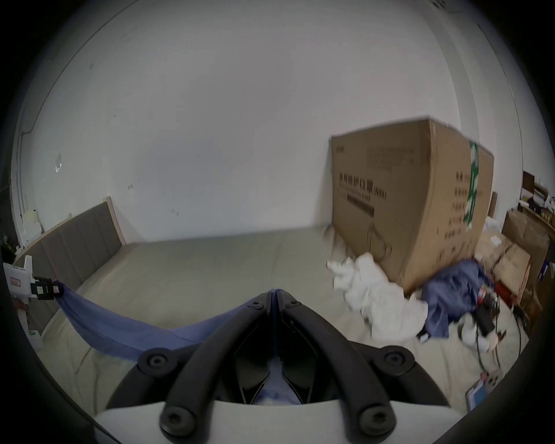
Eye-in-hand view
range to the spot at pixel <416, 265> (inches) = 12
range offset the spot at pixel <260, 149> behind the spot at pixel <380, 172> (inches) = 14
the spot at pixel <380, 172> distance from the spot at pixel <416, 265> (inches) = 11
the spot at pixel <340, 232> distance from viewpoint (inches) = 31
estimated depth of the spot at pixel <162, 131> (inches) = 27
